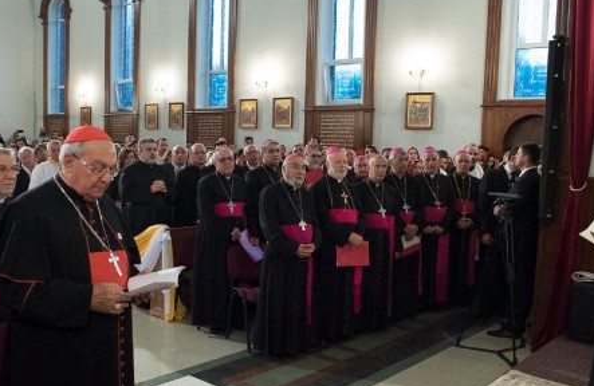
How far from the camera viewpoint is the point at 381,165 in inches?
253

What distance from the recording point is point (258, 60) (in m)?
14.2

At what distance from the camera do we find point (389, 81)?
478 inches

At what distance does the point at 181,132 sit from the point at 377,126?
581cm

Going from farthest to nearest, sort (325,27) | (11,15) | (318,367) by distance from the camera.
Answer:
(11,15) > (325,27) > (318,367)

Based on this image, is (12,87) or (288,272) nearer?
(288,272)

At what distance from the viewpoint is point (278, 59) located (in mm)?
13857

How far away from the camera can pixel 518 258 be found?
21.5 feet

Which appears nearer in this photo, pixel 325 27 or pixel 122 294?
pixel 122 294

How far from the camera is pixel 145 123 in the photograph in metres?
16.9

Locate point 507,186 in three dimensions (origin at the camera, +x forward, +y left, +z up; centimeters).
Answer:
(751, -243, 6)

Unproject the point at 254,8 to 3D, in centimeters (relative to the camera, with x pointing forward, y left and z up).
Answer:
(1427, 95, 405)

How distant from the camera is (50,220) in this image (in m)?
2.43

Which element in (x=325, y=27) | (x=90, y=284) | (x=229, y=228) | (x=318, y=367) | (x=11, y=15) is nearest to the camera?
(x=90, y=284)

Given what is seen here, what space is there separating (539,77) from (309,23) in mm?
4807

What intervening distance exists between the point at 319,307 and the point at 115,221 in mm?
3445

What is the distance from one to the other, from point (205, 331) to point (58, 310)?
3.93m

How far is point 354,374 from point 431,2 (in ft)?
26.9

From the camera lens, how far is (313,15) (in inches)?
516

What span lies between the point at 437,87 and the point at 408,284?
5485 mm

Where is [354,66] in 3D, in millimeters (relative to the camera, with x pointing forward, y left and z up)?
(12918, -1139, 2510)

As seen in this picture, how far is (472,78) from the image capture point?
11.0 metres

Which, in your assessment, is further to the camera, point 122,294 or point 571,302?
point 571,302
